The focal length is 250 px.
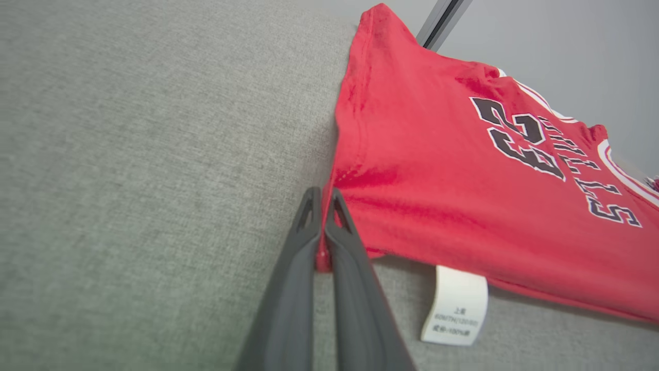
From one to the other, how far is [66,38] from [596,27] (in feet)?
3.141

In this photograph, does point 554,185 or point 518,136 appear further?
point 518,136

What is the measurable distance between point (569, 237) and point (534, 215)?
0.025 m

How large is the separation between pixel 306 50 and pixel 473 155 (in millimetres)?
158

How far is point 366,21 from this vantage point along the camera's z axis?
0.297 metres

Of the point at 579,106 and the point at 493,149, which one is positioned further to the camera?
the point at 579,106

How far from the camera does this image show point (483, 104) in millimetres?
263

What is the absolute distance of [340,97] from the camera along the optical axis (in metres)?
0.176

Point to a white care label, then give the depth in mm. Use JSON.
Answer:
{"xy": [455, 305], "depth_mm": 102}

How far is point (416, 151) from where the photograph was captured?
0.164 m

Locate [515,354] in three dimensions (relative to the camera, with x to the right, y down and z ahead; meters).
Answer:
(0.088, 0.083, 0.113)

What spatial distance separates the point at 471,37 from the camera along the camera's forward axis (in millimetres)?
627

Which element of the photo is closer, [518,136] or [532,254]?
[532,254]

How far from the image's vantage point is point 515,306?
0.128m

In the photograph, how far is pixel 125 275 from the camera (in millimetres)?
84

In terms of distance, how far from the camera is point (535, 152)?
232mm

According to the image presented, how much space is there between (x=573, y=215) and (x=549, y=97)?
2.455 ft

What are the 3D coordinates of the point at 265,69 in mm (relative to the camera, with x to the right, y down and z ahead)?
(-44, -74, 173)
